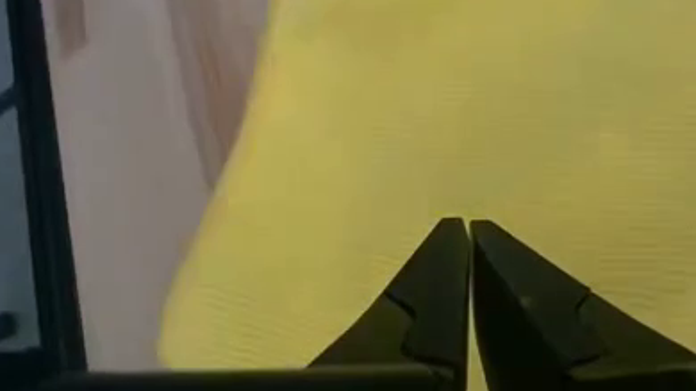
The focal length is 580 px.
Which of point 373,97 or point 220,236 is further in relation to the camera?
point 220,236

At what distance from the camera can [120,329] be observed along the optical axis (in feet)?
0.686

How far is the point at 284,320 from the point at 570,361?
0.125 meters

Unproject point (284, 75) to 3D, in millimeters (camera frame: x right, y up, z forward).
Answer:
(-20, 39, 190)

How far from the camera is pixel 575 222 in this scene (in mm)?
139

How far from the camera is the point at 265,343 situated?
178mm

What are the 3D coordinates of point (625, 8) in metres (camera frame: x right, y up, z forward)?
(0.072, 0.048, 0.139)

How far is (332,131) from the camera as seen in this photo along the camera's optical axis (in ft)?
0.580

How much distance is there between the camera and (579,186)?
0.140m

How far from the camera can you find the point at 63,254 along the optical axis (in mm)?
228

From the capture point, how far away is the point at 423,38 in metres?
0.166

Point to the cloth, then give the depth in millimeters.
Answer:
(662, 131), 132 millimeters

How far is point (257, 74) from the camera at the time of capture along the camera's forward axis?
0.197 metres

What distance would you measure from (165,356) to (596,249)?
13.7 centimetres

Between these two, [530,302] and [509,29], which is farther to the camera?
[509,29]

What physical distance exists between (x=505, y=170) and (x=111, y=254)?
0.467ft

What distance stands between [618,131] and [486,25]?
48 millimetres

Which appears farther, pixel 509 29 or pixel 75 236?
pixel 75 236
